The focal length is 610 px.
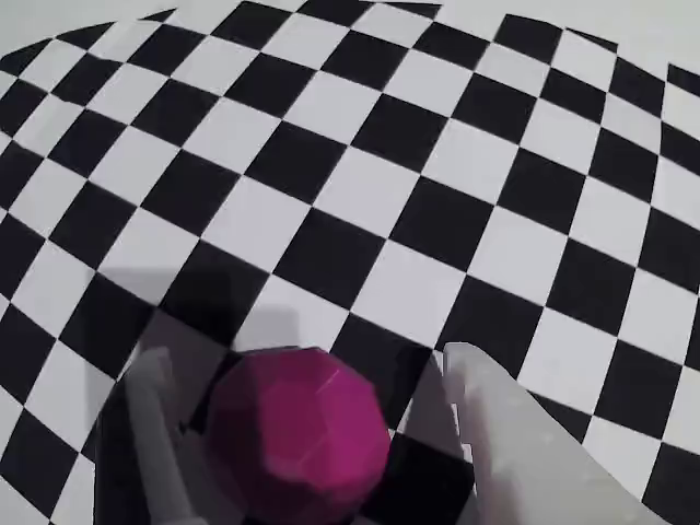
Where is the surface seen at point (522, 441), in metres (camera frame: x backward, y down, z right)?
(-0.086, 0.028, 0.020)

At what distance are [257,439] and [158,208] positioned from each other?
0.076 m

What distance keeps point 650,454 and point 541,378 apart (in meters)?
0.034

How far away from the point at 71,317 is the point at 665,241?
0.154 metres

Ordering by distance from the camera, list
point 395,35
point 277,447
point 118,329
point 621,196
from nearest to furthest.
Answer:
point 277,447, point 118,329, point 621,196, point 395,35

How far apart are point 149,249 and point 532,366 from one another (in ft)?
0.310

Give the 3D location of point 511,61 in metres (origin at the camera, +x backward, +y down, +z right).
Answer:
(-0.172, -0.060, 0.036)

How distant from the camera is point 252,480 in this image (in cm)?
8.9

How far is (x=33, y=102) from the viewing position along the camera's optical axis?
0.155 metres

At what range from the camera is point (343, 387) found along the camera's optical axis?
97mm

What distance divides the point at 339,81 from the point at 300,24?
0.095 ft

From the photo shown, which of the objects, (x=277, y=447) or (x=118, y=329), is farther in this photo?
(x=118, y=329)

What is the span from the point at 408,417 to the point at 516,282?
0.134ft

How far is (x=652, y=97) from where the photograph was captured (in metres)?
0.172

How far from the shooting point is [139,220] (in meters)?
0.139

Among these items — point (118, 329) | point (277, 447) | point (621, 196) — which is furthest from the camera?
point (621, 196)

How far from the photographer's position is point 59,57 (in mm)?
164

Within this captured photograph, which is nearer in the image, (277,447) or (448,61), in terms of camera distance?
(277,447)

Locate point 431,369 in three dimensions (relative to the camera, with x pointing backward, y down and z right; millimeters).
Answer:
(-129, 24, 8)

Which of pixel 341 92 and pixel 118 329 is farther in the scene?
pixel 341 92

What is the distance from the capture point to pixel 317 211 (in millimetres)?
144

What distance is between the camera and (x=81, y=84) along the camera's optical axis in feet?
0.521

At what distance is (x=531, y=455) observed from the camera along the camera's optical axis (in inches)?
3.23
